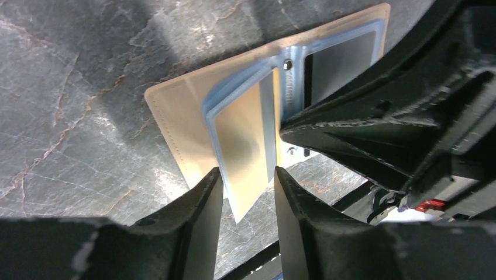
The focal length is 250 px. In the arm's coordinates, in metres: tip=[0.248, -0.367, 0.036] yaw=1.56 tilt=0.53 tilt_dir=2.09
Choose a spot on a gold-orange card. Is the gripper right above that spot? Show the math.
Gold-orange card: at (245, 140)
Spot straight below the gripper: (236, 155)
Error right in the picture ≈ 0.007 m
Error up in the picture ≈ 0.009 m
Picture right, in the arm's axes = (cos(yaw), sin(yaw)) = (cos(1.56), sin(1.56)) = (0.011, 1.000)
Picture up, in the arm's axes = (-sin(yaw), cos(yaw)) = (-1.000, 0.011)
Move = error right * picture right + error up * picture up = 0.007 * (0.011, 1.000) + 0.009 * (-1.000, 0.011) = (-0.009, 0.007) m
Target = tip + move = (0.248, -0.367) + (-0.009, 0.007) = (0.239, -0.360) m
Distance to move = sqrt((-0.009)^2 + 0.007^2) = 0.011 m
Lined up (within 0.02 m)? 0.011 < 0.02, so yes
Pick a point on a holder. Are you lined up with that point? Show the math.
Holder: at (175, 111)
Spot straight below the gripper: (236, 155)
Error right in the picture ≈ -0.030 m
Error up in the picture ≈ 0.036 m
Picture right, in the arm's axes = (cos(yaw), sin(yaw)) = (cos(1.56), sin(1.56)) = (0.011, 1.000)
Picture up, in the arm's axes = (-sin(yaw), cos(yaw)) = (-1.000, 0.011)
Move = error right * picture right + error up * picture up = -0.030 * (0.011, 1.000) + 0.036 * (-1.000, 0.011) = (-0.036, -0.030) m
Target = tip + move = (0.248, -0.367) + (-0.036, -0.030) = (0.212, -0.397) m
Distance to move = sqrt((-0.036)^2 + (-0.030)^2) = 0.047 m
Lined up (within 0.02 m)? 0.047 >= 0.02, so no
